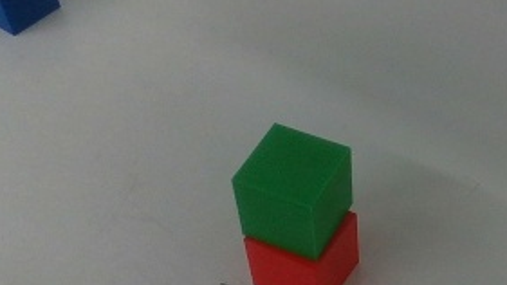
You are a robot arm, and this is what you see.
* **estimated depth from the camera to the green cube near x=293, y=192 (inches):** 17
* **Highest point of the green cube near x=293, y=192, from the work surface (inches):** 4
